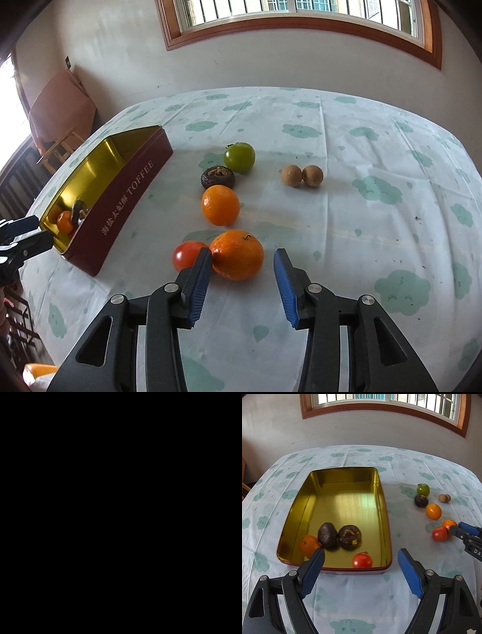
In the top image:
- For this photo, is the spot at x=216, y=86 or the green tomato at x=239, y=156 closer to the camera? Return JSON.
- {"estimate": "green tomato at x=239, y=156"}
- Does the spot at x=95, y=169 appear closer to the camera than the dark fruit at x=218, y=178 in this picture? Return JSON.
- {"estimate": false}
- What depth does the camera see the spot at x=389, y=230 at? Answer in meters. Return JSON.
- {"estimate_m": 0.139}
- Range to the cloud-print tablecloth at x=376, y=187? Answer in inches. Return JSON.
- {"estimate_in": 6.9}
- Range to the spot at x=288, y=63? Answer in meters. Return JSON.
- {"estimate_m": 0.666}
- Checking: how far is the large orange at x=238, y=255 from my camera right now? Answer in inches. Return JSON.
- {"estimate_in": 4.7}
